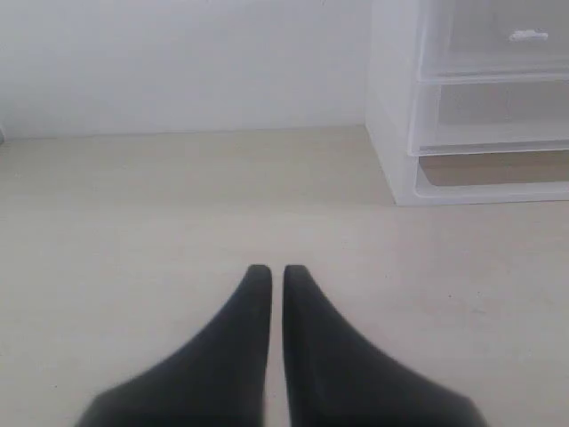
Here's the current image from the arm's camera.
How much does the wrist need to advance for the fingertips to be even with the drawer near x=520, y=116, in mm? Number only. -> 353
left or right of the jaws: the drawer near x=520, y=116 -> right
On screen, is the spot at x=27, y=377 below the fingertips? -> yes
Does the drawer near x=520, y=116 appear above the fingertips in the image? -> yes
